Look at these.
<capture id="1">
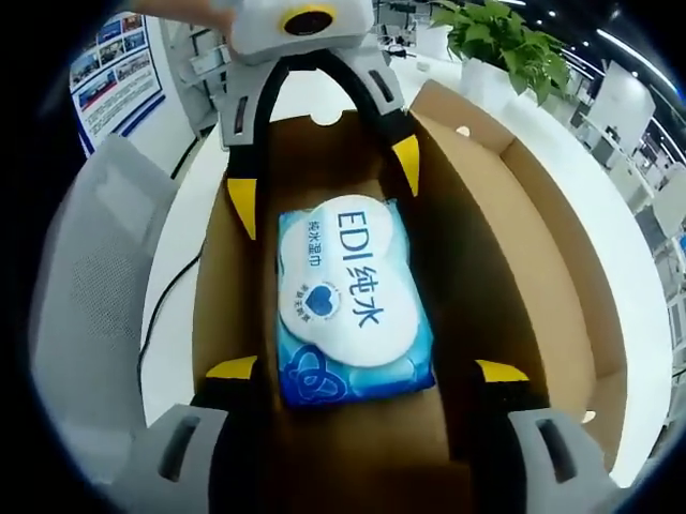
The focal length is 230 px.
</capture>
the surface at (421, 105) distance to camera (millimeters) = 167
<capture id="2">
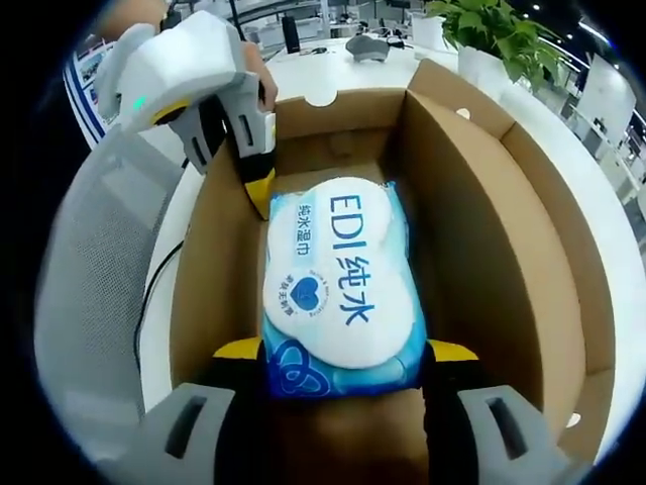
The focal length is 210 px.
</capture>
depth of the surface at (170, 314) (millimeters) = 156
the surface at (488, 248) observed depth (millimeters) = 86
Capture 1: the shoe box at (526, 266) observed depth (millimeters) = 102
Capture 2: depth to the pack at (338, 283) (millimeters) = 98
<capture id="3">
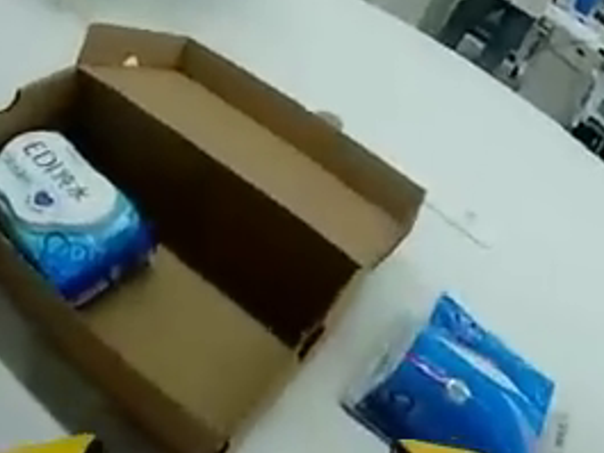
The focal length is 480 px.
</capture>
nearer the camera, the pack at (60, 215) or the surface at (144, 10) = pack at (60, 215)
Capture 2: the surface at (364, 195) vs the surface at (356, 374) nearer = surface at (356, 374)
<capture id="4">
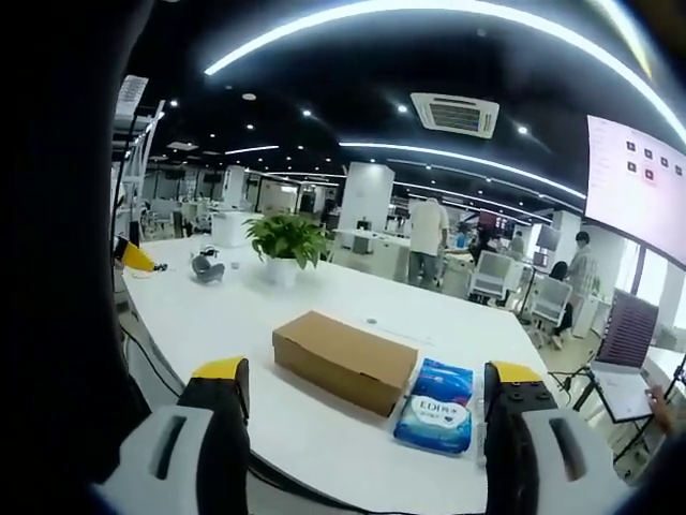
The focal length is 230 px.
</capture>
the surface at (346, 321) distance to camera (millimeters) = 762
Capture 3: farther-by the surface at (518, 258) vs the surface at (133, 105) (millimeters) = 199
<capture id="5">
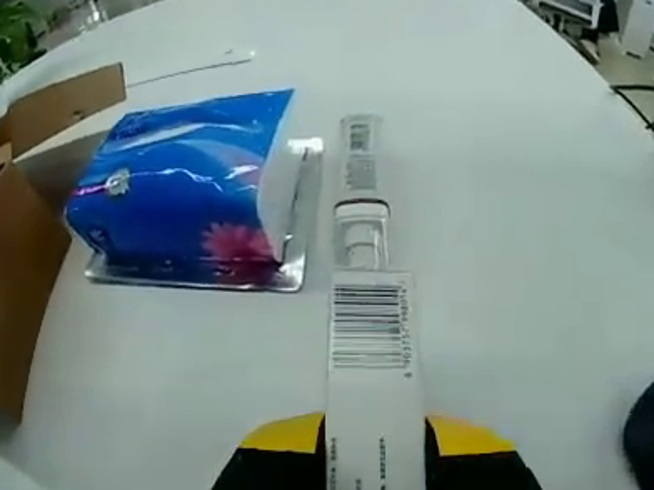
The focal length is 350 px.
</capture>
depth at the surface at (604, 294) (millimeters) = 159
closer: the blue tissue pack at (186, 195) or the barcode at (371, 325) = barcode
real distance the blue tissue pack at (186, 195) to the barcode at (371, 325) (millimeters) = 112
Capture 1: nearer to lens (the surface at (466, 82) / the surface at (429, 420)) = surface at (429, 420)
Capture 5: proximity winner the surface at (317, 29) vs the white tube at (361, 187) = white tube at (361, 187)
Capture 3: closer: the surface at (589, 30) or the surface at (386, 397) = surface at (386, 397)
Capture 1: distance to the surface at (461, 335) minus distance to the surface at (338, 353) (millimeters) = 30
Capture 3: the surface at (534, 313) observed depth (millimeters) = 486
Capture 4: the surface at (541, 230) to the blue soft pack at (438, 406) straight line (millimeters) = 3624
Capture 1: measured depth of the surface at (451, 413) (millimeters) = 131
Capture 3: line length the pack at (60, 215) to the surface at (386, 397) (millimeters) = 254
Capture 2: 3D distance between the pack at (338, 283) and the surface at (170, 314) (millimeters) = 187
